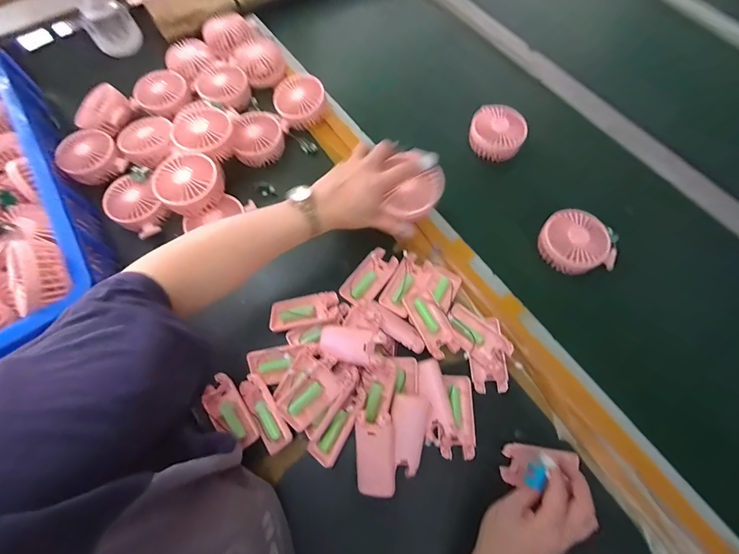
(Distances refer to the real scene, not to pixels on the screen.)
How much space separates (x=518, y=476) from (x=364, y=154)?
421mm

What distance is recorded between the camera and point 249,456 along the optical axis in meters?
0.414

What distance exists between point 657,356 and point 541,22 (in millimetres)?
1032

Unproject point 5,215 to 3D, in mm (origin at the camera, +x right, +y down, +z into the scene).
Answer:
(-478, -81, 449)

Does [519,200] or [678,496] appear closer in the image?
[678,496]

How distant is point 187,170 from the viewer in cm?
47.7

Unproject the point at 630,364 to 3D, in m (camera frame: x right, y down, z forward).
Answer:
(0.391, 0.132, 0.512)

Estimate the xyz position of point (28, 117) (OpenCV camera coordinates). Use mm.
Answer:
(-512, -239, 515)

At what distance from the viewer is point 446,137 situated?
776 millimetres

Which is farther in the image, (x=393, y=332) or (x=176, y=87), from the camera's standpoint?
(x=176, y=87)

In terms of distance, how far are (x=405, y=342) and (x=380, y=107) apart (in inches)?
24.84

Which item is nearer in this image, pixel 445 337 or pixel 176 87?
pixel 445 337

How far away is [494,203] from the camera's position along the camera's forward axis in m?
0.705

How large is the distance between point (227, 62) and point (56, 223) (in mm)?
416

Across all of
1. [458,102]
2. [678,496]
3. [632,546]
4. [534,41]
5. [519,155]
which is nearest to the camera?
[678,496]

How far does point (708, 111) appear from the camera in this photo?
70.5 cm

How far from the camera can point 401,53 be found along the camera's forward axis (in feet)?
2.604

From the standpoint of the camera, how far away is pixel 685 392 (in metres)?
0.391

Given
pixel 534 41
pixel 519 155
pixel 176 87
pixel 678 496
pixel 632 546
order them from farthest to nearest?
pixel 534 41, pixel 519 155, pixel 176 87, pixel 632 546, pixel 678 496

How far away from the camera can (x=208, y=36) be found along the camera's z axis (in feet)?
2.150

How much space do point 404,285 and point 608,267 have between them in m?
0.290

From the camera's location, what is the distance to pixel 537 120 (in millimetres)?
663

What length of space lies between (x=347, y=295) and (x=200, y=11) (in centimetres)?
65.4
